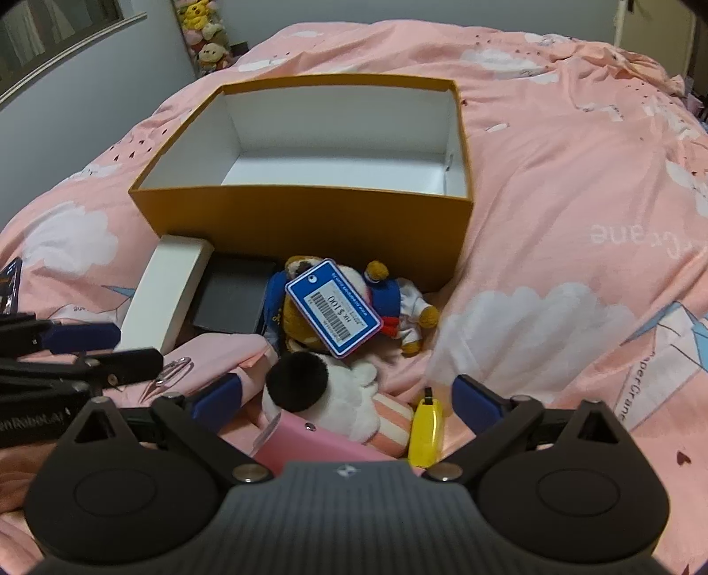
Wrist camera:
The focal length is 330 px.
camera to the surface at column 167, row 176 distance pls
29.3 centimeters
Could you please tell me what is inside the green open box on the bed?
The open box is actually brownish-yellow on the outside with a white interior, and it looks empty.
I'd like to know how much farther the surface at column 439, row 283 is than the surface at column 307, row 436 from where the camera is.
12.1 centimeters
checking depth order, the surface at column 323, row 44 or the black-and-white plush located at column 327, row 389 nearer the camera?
the black-and-white plush located at column 327, row 389
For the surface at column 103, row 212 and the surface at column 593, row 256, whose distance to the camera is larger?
the surface at column 103, row 212
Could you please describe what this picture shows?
A robot gripper is over a bed with pink, cloud-patterned bedding, where an open empty box sits behind plush toys, a small yellow item, a pink case and other small objects.
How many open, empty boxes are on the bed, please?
Just one.
